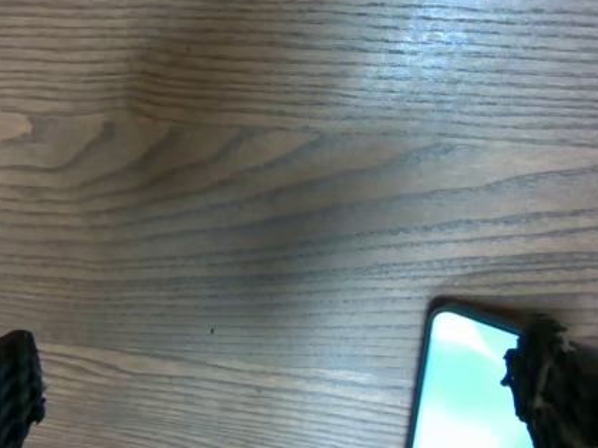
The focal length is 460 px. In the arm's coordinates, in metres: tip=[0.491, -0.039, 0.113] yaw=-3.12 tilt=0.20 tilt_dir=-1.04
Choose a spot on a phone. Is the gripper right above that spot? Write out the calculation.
Phone: pixel (464, 417)
Where the gripper would land: (289, 196)
Gap right in the image ≈ 0.090 m
Gap up in the image ≈ -0.111 m
Image right, in the arm's axes = (cos(yaw), sin(yaw)) = (cos(-3.12), sin(-3.12)) = (-1.000, -0.022)
Image up, in the arm's axes = (-sin(yaw), cos(yaw)) = (0.022, -1.000)
Move = gap right · image right + gap up · image up = 0.090 · (-1.000, -0.022) + (-0.111) · (0.022, -1.000) = (-0.092, 0.109) m
New position = tip + move = (0.491, -0.039) + (-0.092, 0.109) = (0.399, 0.070) m
Length of the move = √((-0.092)² + 0.109²) = 0.143 m
Lined up (within 0.02 m)? 0.143 ≥ 0.02, so no
